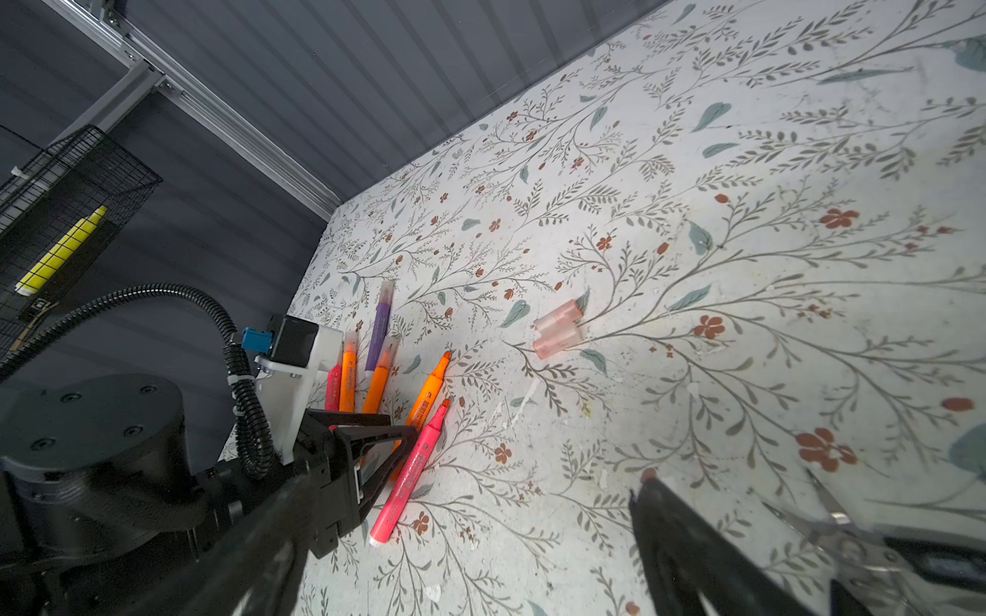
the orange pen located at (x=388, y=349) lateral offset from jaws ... Left: 4 inches
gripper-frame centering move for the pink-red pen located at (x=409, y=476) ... Left: 2 inches; down: 6 inches
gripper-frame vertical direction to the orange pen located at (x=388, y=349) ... Down
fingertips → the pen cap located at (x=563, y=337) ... 7 inches
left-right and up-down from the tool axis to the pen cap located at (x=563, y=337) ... Right: 2 inches; down: 2 inches
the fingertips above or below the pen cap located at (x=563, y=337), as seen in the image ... Below
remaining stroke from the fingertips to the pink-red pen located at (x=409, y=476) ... 5 inches
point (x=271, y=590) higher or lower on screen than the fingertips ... Lower
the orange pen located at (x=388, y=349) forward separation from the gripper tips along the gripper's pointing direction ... 11 inches
